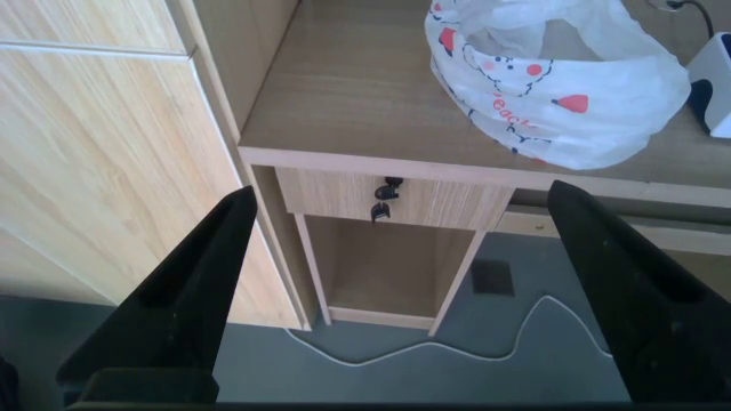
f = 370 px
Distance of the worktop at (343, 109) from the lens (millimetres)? 450
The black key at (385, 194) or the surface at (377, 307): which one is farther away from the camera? surface at (377, 307)
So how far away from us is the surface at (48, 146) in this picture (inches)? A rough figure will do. 17
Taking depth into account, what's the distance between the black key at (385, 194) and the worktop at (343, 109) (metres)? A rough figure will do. 0.11
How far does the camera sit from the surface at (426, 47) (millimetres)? 524
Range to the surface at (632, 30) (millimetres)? 456
